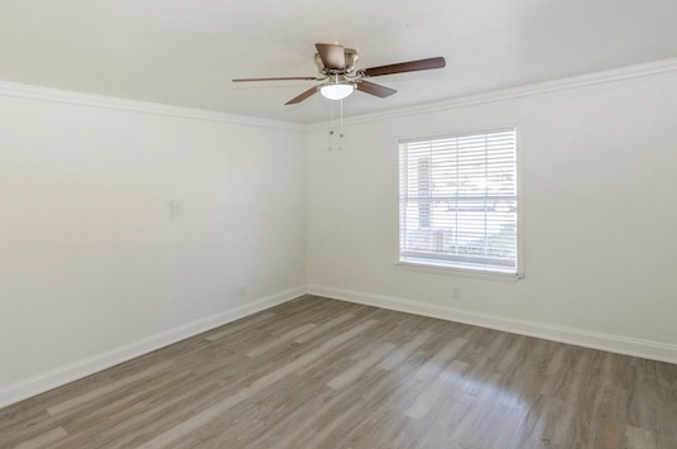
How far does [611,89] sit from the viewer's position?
10.8ft

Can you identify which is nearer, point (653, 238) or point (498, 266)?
point (653, 238)

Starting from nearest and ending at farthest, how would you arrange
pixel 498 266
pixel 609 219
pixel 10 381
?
pixel 10 381
pixel 609 219
pixel 498 266

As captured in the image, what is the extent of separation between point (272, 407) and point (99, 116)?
276 cm

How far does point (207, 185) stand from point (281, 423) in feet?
8.41

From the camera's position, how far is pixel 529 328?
3.84m

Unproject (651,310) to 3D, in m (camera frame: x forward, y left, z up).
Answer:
(3.29, -2.56, -0.70)

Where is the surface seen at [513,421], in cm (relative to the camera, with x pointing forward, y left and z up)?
(249, -109, -124)

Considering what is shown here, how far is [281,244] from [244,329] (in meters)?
1.28

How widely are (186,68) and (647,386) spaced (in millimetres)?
4013

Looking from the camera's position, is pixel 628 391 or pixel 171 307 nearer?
pixel 628 391

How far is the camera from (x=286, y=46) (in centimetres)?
232

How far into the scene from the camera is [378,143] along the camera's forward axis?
4681mm

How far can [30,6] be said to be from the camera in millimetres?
1715

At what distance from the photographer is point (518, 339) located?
3765mm

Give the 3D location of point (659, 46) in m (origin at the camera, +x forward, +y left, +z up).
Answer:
(2.72, -2.21, 1.23)

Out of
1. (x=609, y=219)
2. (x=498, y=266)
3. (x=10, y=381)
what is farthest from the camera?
(x=498, y=266)

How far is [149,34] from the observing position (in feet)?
6.83

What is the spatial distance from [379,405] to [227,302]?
2309mm

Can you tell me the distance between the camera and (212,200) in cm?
415

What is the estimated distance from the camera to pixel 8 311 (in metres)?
2.75

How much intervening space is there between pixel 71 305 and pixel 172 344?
1014 millimetres

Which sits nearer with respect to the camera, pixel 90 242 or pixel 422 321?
pixel 90 242
